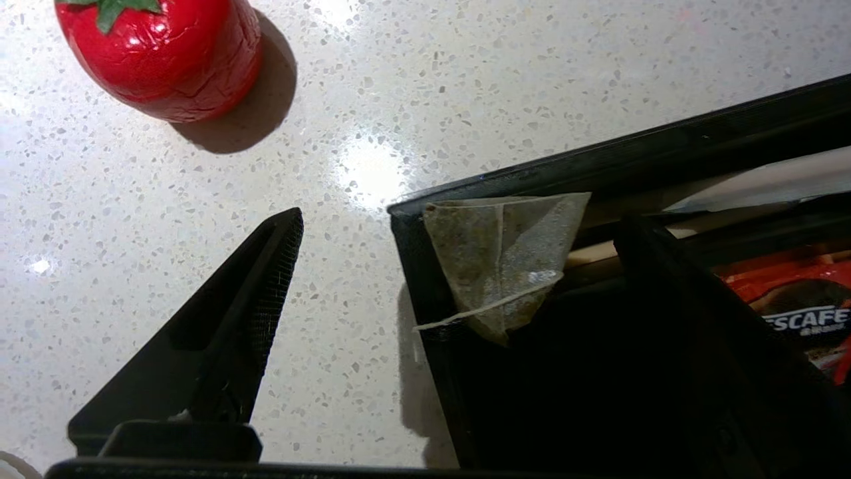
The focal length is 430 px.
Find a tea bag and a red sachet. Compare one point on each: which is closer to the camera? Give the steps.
Tea bag: pixel (501, 263), depth ≈ 11.3 cm
Red sachet: pixel (797, 299), depth ≈ 14.5 cm
Comparison: 11.3 < 14.5
Closer: tea bag
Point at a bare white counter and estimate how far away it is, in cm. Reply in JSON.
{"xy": [166, 219], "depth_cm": 22.5}
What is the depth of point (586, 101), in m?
0.21
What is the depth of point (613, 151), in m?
0.13
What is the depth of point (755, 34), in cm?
20.1
